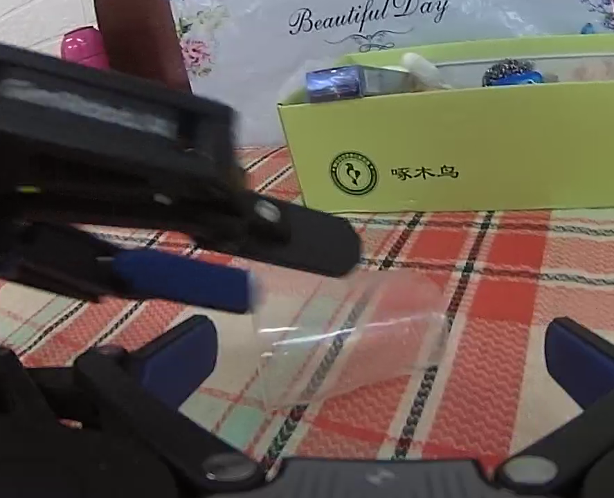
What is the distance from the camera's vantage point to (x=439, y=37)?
1.449 feet

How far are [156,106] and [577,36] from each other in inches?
16.13

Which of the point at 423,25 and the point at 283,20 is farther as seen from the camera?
the point at 283,20

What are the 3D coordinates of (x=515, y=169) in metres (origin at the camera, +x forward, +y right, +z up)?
(0.309, 0.133, 0.050)

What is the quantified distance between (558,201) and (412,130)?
0.109 meters

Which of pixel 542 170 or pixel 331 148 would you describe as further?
pixel 331 148

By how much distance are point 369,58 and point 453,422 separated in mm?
363

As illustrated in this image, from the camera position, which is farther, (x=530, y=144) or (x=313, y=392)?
(x=530, y=144)

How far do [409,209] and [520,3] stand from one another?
223mm

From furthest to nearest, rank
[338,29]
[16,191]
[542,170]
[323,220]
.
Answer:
[338,29] > [542,170] > [323,220] > [16,191]

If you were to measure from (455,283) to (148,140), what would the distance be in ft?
0.716

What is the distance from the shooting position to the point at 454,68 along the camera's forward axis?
42.9 cm

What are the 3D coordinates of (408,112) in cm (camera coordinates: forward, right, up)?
(31.6, 6.4, 8.7)

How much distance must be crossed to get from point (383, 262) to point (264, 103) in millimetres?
328

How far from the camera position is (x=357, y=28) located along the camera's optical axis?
476mm

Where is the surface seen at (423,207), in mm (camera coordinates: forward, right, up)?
(352, 81, 29)

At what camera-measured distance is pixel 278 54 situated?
530mm

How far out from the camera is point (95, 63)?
0.601 m

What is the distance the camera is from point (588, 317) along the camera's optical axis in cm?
22.4

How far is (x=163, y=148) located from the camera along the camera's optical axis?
0.093m

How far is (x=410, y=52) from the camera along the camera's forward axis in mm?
432

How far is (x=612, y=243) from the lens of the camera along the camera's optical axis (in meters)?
0.267

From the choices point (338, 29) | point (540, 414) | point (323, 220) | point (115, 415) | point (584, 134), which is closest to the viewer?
point (115, 415)
